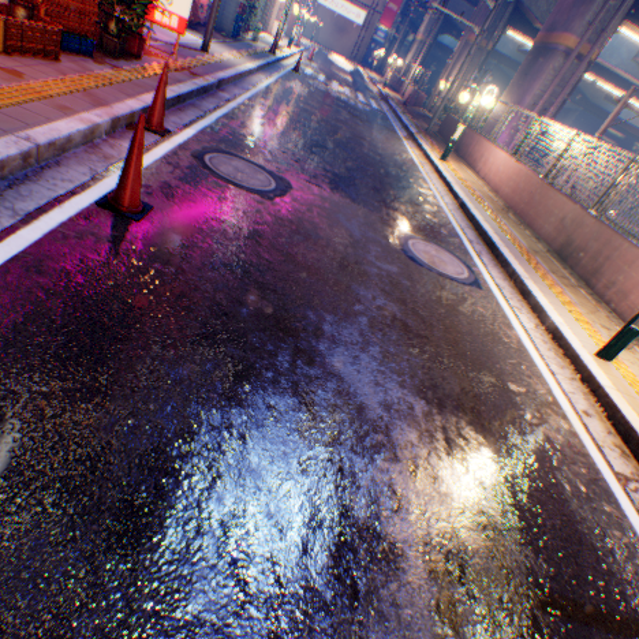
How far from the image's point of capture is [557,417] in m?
4.42

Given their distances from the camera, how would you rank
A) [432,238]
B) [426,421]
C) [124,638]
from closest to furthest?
[124,638]
[426,421]
[432,238]

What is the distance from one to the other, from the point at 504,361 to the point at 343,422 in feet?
8.92

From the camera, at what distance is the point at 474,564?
252 centimetres

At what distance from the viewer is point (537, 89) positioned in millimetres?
18058

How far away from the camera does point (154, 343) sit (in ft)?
9.29

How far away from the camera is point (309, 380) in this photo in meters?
3.21

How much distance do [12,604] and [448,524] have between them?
7.38ft

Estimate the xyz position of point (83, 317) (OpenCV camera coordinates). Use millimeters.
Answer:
(-1512, -10, 2742)

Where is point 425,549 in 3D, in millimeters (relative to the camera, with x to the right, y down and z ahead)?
(597, 1309, 2456)

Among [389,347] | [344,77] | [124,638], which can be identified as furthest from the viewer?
[344,77]

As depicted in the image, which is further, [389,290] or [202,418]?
[389,290]

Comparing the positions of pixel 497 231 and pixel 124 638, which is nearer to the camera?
pixel 124 638

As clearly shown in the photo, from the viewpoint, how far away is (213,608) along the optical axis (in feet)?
5.77

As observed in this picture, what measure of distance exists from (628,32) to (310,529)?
23.7 m

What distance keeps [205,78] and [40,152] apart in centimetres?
652

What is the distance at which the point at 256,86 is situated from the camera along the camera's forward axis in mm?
12561

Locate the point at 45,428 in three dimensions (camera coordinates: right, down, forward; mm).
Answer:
(-1335, 531, 2056)

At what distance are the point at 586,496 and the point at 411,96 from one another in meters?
33.7

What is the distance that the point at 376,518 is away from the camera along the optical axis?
2.48 metres

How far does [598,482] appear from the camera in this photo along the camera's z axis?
12.4 feet

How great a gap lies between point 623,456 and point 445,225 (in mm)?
5563
